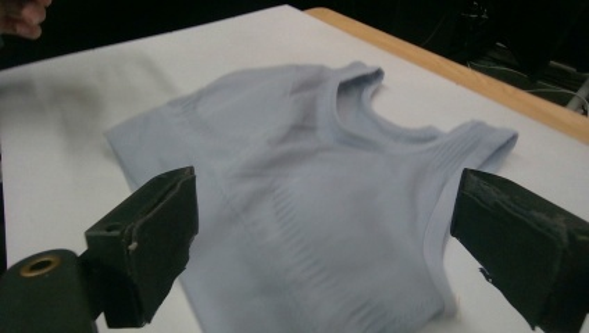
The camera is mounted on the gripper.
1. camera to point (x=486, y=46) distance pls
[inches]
74 inches
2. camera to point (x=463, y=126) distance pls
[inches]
12 inches
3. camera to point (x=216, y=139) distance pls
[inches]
11 inches
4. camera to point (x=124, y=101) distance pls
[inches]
15 inches
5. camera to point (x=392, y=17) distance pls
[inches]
59 inches
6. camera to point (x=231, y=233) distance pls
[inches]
9 inches
